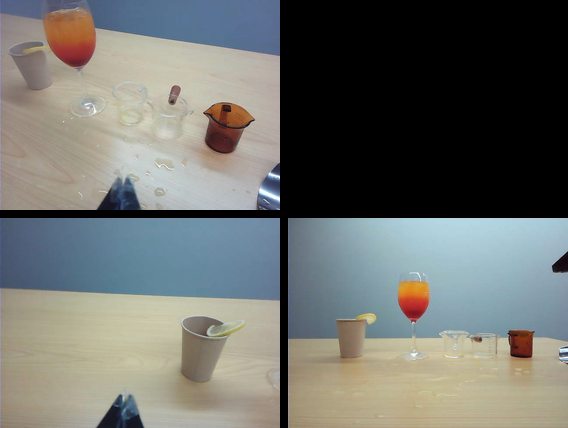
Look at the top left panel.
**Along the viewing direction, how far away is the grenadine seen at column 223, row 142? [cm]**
30.1 cm

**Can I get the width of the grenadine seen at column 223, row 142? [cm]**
6.4 cm

